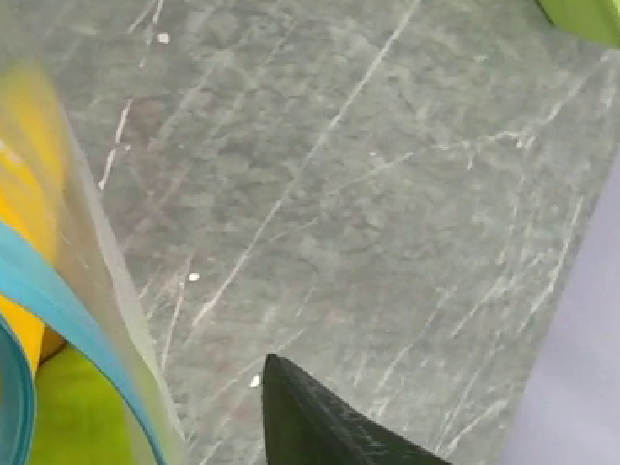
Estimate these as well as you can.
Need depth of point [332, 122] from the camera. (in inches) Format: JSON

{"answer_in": 19.9}

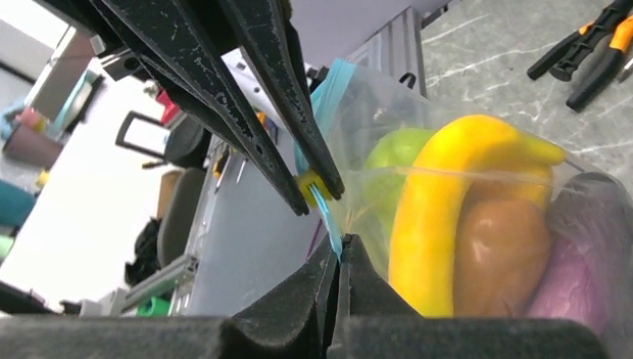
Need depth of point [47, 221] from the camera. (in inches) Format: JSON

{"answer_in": 97.5}

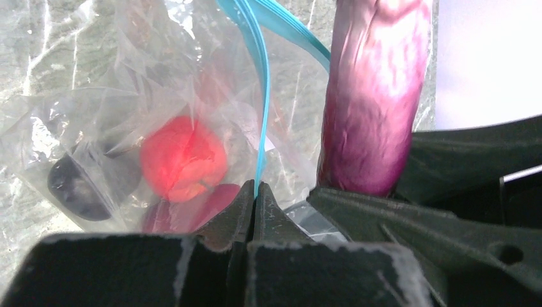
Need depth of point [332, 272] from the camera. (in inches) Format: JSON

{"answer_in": 1.2}

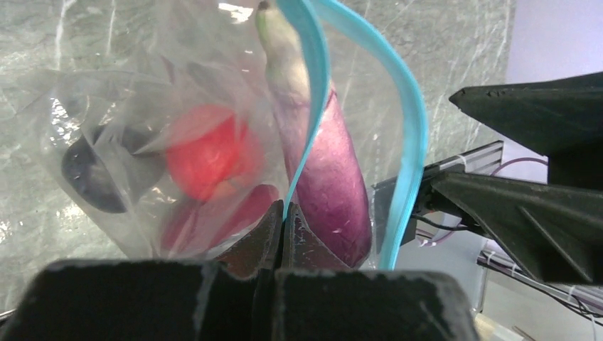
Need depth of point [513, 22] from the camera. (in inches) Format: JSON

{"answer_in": 24.7}

